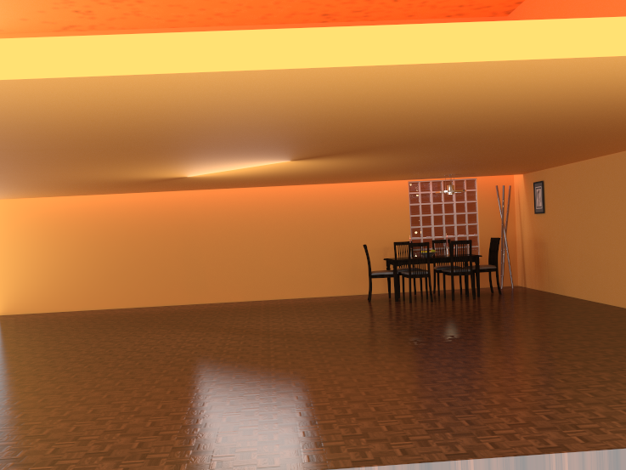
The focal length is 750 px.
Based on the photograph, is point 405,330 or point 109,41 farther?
point 405,330

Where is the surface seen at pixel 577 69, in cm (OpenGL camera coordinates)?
(123, 77, -353)

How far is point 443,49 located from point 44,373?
14.1ft

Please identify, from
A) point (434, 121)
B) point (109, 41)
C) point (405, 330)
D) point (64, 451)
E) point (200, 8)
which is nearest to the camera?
point (109, 41)

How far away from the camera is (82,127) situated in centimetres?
450

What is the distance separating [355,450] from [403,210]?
8.43m

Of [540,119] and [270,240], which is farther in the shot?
[270,240]

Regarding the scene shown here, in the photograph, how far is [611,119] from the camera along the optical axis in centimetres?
542

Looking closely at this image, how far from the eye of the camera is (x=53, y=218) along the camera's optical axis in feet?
37.3

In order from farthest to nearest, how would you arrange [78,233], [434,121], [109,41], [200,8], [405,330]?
[78,233], [200,8], [405,330], [434,121], [109,41]

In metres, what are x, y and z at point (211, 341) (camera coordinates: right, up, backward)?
(-0.99, -1.04, -7.36)

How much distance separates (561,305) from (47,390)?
5988 mm

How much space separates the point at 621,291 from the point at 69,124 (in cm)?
640

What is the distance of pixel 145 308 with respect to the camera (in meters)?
11.2

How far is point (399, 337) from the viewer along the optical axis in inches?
273

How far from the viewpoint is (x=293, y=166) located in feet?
25.9

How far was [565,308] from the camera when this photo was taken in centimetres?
850

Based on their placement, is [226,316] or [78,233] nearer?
[226,316]

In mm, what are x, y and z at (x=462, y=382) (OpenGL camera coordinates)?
(965, -955, -4833)

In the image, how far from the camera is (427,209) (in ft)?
38.5

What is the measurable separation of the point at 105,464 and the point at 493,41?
8.43ft

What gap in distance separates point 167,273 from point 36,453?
785 cm

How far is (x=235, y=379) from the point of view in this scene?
5.34 meters
